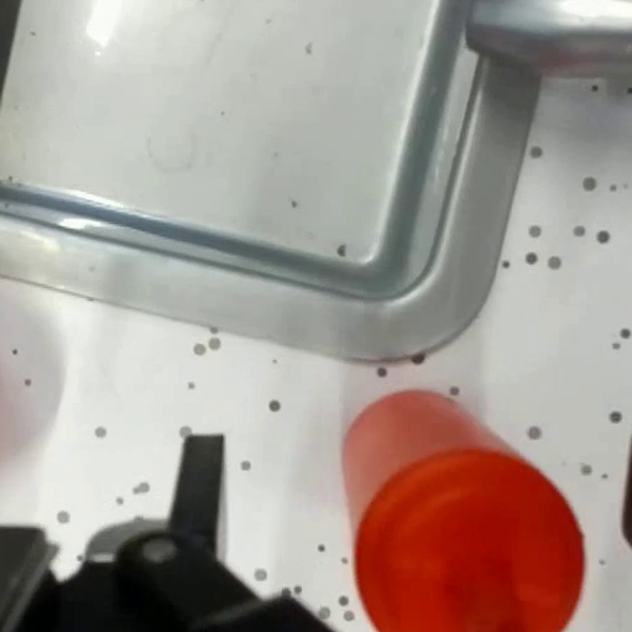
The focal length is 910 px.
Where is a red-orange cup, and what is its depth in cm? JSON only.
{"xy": [465, 529], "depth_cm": 13.0}
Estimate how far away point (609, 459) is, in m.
0.217
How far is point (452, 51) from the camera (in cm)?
26.3
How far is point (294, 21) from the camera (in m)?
0.275
